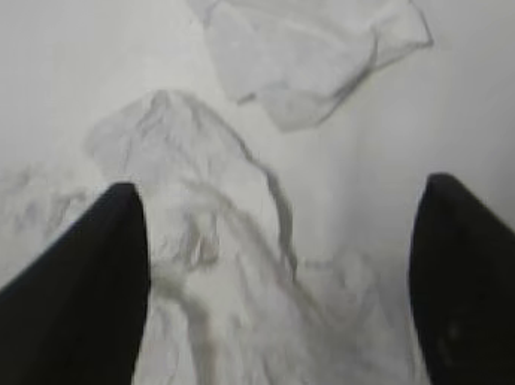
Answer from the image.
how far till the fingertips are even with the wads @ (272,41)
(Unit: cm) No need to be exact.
Still 14 cm.
